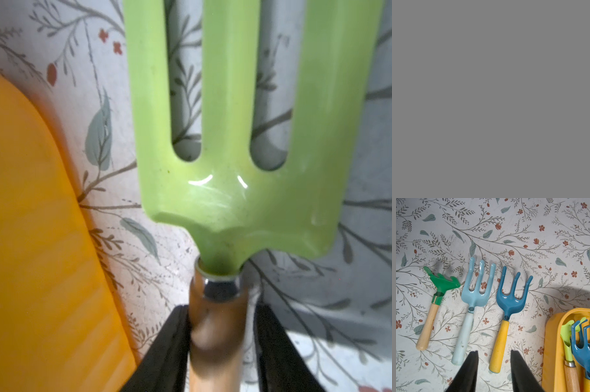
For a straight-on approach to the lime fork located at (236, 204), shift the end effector 0.3 cm to the right and 5.1 cm up.
